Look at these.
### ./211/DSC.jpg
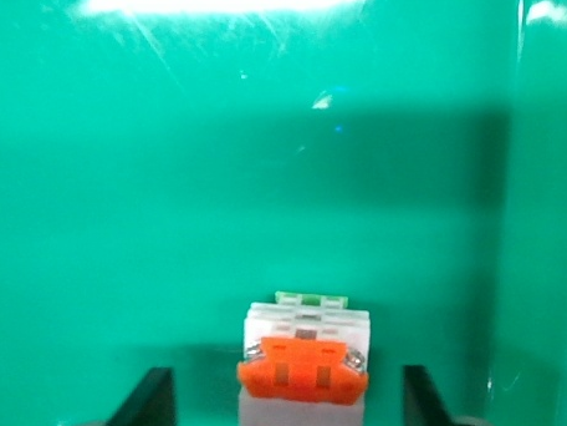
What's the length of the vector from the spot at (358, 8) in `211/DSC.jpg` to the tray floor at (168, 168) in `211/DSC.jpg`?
7.4 centimetres
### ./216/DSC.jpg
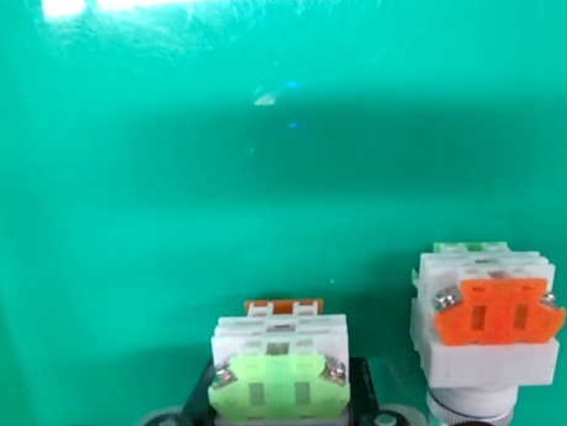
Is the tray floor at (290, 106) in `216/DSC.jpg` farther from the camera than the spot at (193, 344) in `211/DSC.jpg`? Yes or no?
No
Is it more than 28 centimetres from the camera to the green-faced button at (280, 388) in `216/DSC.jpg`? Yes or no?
No
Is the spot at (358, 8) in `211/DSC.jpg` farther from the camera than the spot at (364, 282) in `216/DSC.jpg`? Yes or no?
No
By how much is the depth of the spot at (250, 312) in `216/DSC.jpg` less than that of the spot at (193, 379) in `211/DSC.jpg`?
3.0 centimetres
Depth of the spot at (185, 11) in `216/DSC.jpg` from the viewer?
13.7 centimetres
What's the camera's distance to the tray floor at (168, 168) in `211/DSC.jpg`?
15.4 centimetres
